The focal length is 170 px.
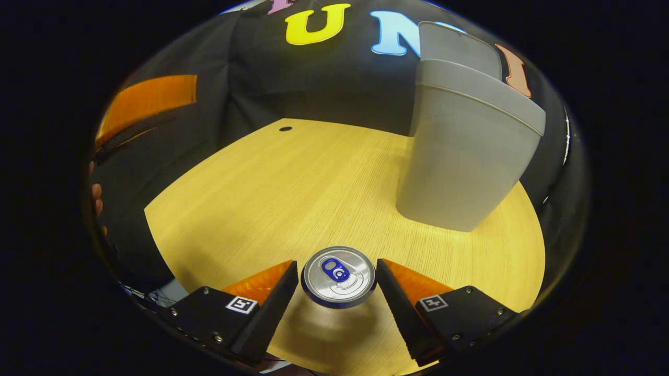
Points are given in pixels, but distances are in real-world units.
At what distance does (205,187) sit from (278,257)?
33.0 centimetres

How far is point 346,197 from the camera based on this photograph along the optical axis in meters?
0.325

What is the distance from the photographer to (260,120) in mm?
737

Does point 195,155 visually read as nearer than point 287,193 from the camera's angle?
No

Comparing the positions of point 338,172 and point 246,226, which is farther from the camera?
point 338,172

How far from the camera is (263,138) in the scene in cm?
56.3

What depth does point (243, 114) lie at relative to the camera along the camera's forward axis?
71.6cm

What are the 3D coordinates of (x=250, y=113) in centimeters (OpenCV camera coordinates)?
(-45.4, -47.7, 70.4)

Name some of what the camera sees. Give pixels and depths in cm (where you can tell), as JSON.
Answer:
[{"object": "matte grey bin", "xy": [462, 156], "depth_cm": 17.2}, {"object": "wooden desk", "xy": [251, 193], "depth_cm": 33.6}, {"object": "upright pop can", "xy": [338, 275]}]

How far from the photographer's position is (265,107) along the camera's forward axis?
0.697 m

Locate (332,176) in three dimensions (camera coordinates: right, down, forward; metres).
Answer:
(-0.008, -0.042, 0.378)

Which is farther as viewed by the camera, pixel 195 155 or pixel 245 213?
pixel 195 155

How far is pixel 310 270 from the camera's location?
0.124 m

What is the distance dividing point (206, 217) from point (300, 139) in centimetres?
40.3

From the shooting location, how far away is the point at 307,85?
0.539m

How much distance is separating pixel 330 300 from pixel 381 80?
0.629 meters

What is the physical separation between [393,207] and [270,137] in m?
0.518

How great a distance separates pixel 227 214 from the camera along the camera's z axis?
0.287 meters
